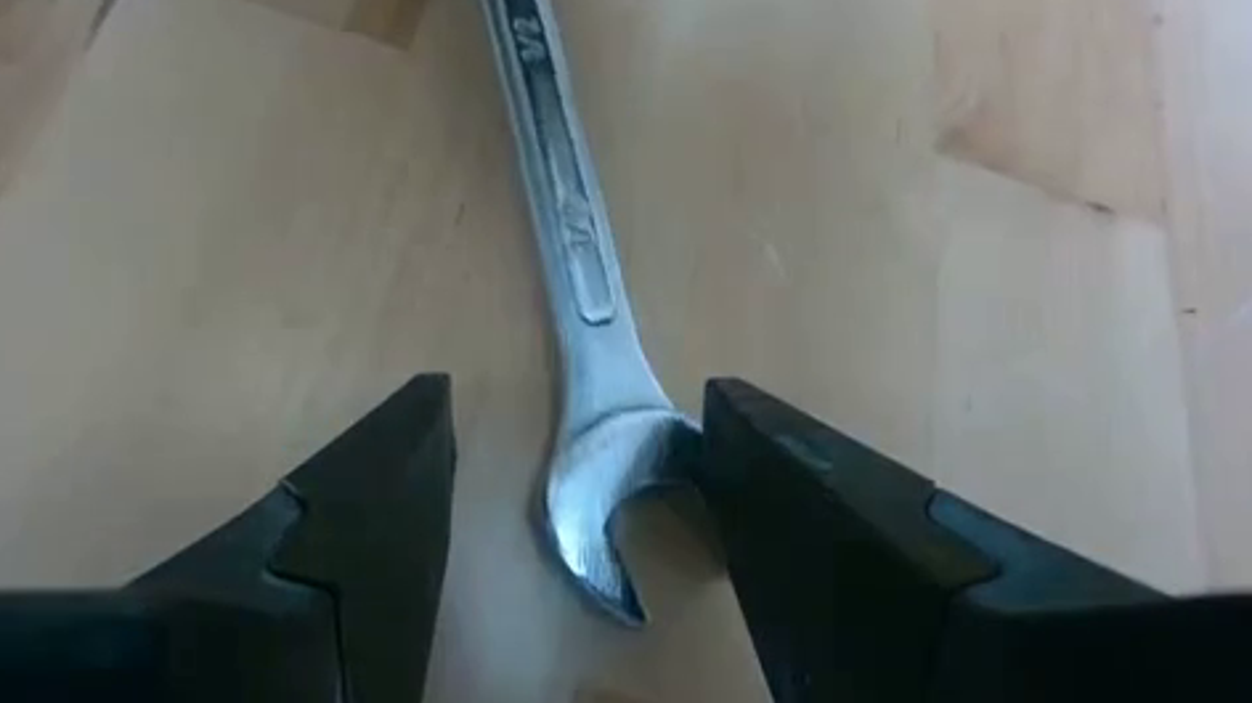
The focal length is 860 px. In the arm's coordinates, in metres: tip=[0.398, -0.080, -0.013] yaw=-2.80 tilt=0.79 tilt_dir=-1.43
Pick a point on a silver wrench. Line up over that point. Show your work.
Silver wrench: at (558, 176)
Going straight down, the gripper lands at: (580, 412)
Error right in the picture ≈ -0.006 m
Error up in the picture ≈ 0.025 m
Picture right, in the arm's axes = (cos(yaw), sin(yaw)) = (cos(-2.80), sin(-2.80)) = (-0.942, -0.335)
Picture up, in the arm's axes = (-sin(yaw), cos(yaw)) = (0.335, -0.942)
Move = error right · picture right + error up · picture up = -0.006 · (-0.942, -0.335) + 0.025 · (0.335, -0.942) = (0.014, -0.022) m
New position = tip + move = (0.398, -0.080) + (0.014, -0.022) = (0.412, -0.102) m
Length of the move = √(0.014² + (-0.022)²) = 0.026 m
Lined up before moving (within 0.02 m)? 0.026 ≥ 0.02, so no
